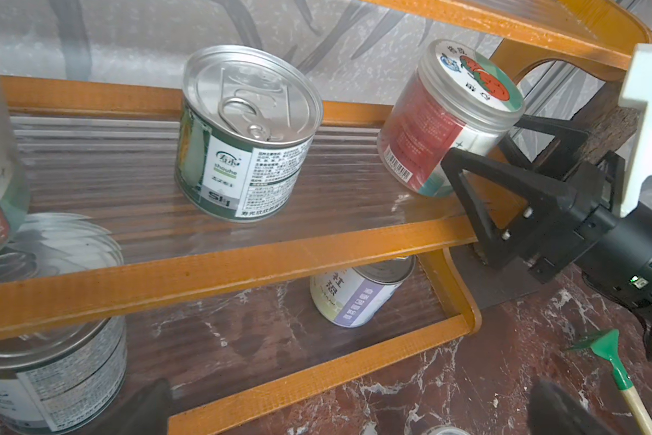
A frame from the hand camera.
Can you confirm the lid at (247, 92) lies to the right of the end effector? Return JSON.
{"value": false}
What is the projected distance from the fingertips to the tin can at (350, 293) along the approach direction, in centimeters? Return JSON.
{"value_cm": 18.6}
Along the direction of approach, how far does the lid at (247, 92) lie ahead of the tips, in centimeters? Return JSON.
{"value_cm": 13.8}
